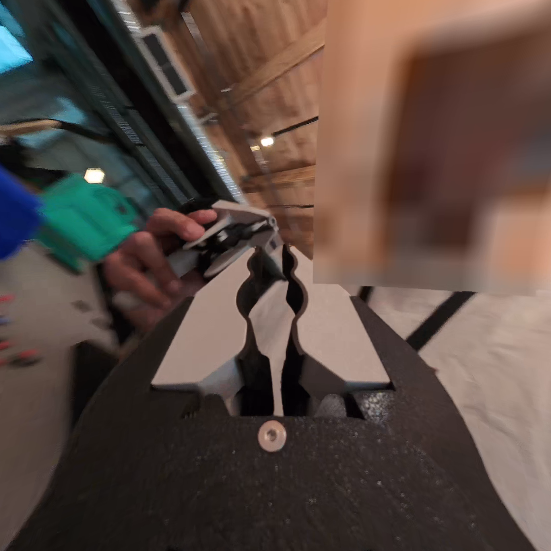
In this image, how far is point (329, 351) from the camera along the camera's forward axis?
73 millimetres

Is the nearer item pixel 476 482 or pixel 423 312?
pixel 476 482

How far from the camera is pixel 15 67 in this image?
4.764m

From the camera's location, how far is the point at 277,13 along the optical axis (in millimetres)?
2290

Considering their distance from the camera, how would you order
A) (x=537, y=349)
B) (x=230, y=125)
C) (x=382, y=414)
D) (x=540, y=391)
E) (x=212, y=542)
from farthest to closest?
(x=230, y=125)
(x=537, y=349)
(x=540, y=391)
(x=382, y=414)
(x=212, y=542)

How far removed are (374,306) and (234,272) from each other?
0.752 feet

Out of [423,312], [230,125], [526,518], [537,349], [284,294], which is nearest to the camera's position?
[526,518]

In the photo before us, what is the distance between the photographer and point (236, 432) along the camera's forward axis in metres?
0.050

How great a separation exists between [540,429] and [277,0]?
3422 mm

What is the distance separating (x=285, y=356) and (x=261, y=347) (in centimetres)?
4.3

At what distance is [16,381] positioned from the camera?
0.194 metres

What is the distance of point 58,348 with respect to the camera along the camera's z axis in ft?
0.923

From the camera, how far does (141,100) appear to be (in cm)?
432.7

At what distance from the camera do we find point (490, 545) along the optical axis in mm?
37

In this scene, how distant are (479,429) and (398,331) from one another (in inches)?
3.80

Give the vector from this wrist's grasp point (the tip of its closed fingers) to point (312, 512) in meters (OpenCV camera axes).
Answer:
(0.006, 0.055, -0.113)

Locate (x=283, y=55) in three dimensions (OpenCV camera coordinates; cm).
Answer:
(7.9, -206.8, 217.1)

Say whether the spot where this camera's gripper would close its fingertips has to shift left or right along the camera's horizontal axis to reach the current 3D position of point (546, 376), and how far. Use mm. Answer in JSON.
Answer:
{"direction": "right", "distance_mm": 208}

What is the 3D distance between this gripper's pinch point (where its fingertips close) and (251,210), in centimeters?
5.4

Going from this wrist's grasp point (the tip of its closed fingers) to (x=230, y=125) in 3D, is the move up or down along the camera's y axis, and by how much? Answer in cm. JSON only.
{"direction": "up", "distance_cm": 248.7}

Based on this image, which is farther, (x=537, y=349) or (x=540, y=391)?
(x=537, y=349)

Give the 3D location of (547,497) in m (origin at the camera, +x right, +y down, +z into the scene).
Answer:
(0.161, 0.131, 0.137)

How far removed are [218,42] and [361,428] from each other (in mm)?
4206

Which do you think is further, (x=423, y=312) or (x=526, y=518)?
(x=423, y=312)

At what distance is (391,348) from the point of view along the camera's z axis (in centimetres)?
7.4

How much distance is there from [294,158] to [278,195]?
0.965m

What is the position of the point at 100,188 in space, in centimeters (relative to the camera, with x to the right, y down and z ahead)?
(-79.1, -39.1, 104.1)
